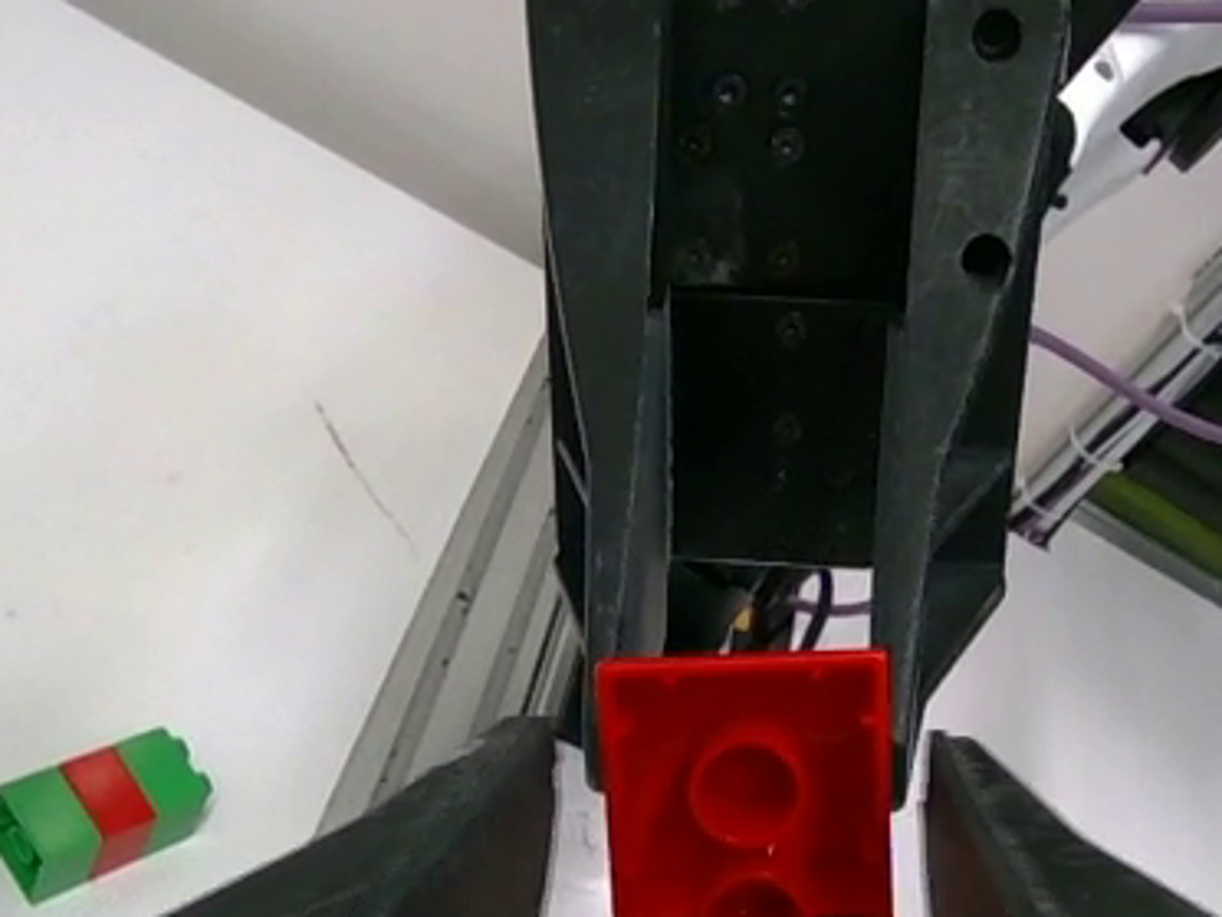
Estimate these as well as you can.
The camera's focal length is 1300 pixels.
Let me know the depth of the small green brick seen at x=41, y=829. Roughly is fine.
16in.

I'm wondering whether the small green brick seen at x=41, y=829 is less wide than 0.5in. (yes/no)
No.

